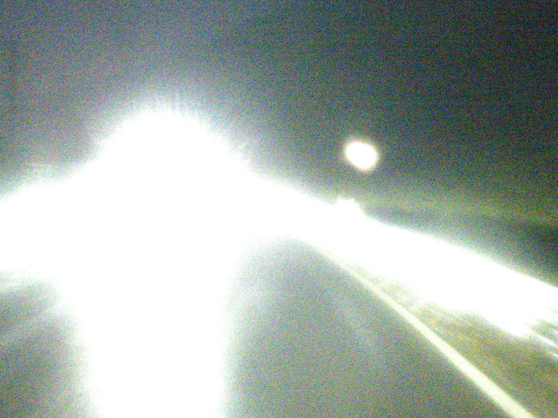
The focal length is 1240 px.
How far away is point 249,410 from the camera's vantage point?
341 inches

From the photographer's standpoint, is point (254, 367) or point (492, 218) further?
point (492, 218)

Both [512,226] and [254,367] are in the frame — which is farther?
[512,226]

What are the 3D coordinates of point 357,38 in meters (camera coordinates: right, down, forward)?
(2.51, -5.42, 39.56)

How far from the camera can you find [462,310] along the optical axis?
14167 mm

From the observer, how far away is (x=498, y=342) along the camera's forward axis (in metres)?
11.6

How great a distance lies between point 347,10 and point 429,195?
6395mm

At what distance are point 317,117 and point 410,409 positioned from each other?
3159 cm

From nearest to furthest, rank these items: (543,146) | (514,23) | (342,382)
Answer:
(342,382) < (543,146) < (514,23)

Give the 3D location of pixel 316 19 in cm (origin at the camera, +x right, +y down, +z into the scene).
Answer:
(121, -602, 3959)

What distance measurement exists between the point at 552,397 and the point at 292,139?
31.2 meters

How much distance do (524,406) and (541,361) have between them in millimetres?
1739

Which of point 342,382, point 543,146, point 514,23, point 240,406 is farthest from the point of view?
point 514,23

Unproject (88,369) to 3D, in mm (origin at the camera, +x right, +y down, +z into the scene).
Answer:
(-1578, 1322, 10344)

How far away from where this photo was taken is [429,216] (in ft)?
130

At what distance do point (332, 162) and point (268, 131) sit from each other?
228cm

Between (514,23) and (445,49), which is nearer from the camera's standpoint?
(445,49)

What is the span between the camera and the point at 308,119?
3975 cm

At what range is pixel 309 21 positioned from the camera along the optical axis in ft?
130

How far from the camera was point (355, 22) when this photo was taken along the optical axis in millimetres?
39665

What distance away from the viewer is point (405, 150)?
39739 mm

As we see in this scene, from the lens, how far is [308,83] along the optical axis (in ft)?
131

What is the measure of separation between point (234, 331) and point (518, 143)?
1116 inches
